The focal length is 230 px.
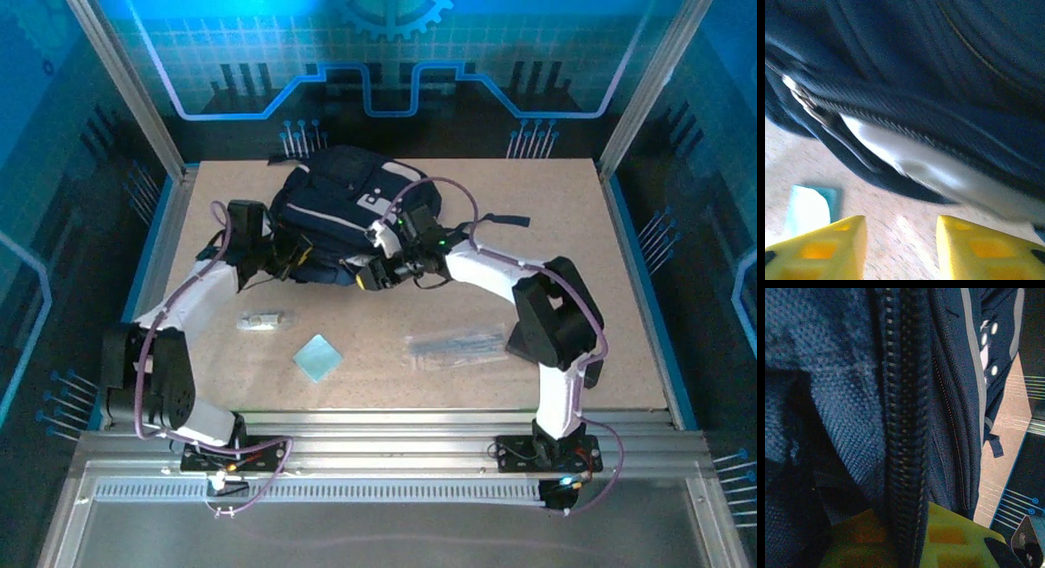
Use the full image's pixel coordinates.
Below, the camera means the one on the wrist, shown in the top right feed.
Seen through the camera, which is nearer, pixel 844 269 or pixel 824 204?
pixel 844 269

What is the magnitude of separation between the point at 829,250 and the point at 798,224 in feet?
0.709

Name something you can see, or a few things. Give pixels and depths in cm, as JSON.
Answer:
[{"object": "blue square", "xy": [810, 210], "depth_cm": 24.0}]

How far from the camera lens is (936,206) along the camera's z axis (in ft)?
0.604

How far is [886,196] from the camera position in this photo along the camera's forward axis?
212 millimetres

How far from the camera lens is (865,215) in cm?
22.0

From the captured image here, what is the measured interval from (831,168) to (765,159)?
0.510ft

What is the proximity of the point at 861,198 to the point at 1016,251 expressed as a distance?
0.182 meters

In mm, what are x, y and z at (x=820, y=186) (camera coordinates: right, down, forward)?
(-98, 54, 262)

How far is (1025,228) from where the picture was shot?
0.486ft

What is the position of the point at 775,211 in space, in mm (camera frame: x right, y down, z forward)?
(-176, 97, 301)

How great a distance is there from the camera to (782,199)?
297 millimetres

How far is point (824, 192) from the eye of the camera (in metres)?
0.236

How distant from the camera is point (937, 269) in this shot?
0.172 m

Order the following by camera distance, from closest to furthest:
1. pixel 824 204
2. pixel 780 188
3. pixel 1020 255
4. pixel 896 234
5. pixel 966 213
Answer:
pixel 1020 255, pixel 966 213, pixel 896 234, pixel 824 204, pixel 780 188

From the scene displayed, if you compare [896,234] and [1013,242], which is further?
[896,234]

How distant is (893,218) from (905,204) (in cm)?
1.8

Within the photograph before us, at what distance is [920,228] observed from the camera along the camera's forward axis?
0.613ft
